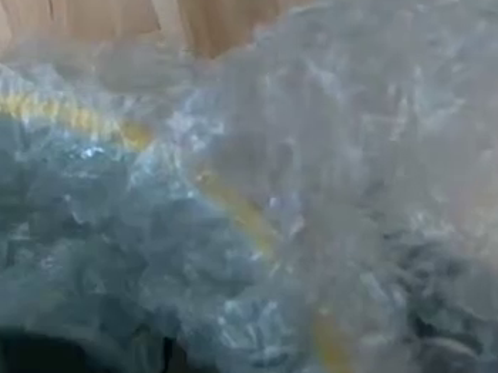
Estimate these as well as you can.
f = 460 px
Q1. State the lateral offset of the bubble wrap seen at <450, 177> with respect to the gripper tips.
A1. 6.9 cm right

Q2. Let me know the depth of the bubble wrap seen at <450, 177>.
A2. 16.0 cm

